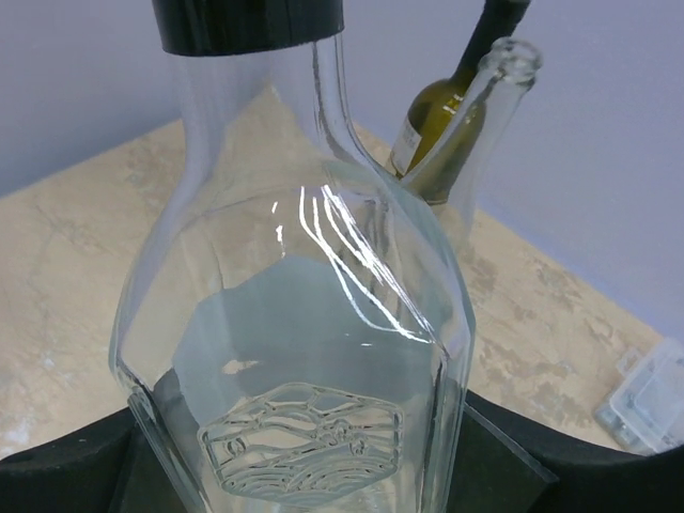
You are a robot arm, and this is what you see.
**Please verify whether the lens is less than 0.3 meters from the spot at x=527, y=113. (Y/N)**
N

**The spot at x=539, y=494 is how far from the camera? Tell me briefly.**
Its depth is about 0.066 meters.

**does the spot at x=102, y=324 sit closer to the lens than the spot at x=523, y=477 does
(Y/N)**
N

**Looking at this photo, what's the depth of the spot at x=56, y=150? Tell me briefly.**
About 0.526 meters from the camera.

